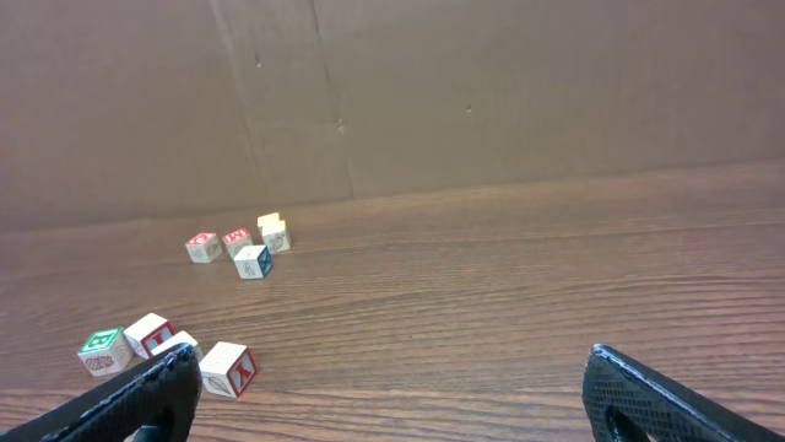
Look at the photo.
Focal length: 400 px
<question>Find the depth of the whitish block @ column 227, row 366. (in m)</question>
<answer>The depth is 0.317 meters.</answer>
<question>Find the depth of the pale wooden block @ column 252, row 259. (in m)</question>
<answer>The depth is 0.467 meters.</answer>
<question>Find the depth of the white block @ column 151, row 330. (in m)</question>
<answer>The depth is 0.373 meters.</answer>
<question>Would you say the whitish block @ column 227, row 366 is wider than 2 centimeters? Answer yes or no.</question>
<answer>Yes.</answer>
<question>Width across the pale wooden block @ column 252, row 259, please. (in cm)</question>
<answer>Around 4.2 centimeters, I'd say.</answer>
